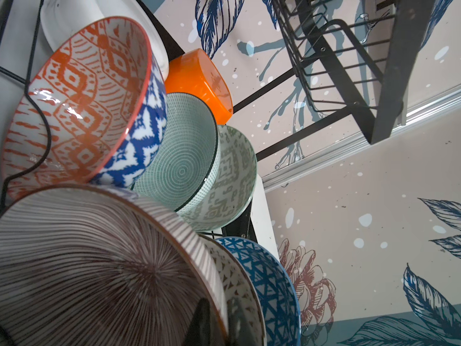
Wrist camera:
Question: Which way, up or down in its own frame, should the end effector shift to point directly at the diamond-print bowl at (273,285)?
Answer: down

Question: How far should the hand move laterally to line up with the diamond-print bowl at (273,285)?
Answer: right by 51 mm

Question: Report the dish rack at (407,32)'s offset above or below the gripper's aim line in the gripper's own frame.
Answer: up by 106 mm

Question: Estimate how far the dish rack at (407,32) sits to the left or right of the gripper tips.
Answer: right by 105 mm

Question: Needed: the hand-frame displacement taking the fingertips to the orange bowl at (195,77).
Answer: left by 22 mm, up by 82 mm, forward by 195 mm

